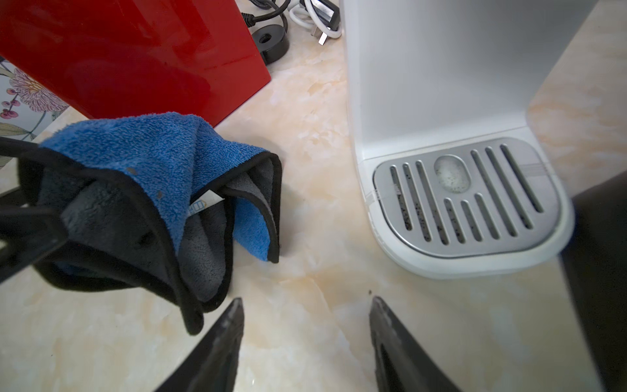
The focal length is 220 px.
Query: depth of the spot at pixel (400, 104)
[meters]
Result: 0.142
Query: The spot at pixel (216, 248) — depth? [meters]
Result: 0.187
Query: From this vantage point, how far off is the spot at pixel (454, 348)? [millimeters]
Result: 131
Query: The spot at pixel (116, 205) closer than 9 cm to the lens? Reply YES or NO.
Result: NO
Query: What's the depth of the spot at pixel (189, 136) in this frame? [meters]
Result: 0.155
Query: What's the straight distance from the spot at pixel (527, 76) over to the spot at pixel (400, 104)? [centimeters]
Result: 7.5
